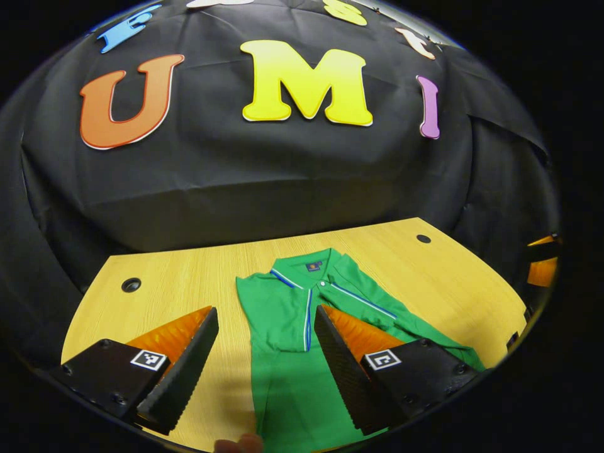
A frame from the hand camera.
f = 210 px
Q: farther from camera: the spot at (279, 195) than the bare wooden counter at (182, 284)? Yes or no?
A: yes
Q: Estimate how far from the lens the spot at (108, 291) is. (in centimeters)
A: Depth: 25.8cm.
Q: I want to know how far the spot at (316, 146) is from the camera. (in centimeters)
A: That's 44.6cm.
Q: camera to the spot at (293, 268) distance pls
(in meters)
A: The depth is 0.406m.
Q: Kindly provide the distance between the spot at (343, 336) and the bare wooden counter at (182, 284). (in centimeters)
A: I'd say 35.6cm.
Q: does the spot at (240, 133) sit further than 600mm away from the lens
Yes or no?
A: no
